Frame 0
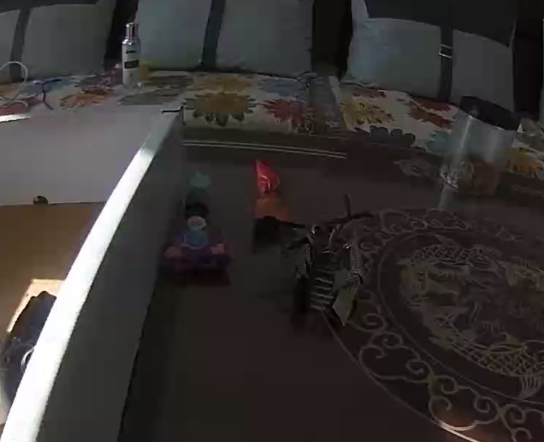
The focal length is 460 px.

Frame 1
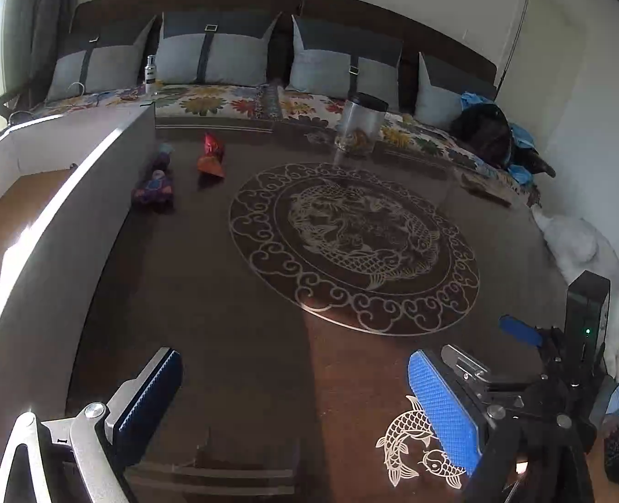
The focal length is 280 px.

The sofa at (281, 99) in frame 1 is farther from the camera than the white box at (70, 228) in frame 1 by 82 centimeters.
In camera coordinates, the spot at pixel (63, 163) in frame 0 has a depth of 44 centimeters.
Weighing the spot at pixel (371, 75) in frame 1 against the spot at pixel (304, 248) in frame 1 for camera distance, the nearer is the spot at pixel (304, 248) in frame 1.
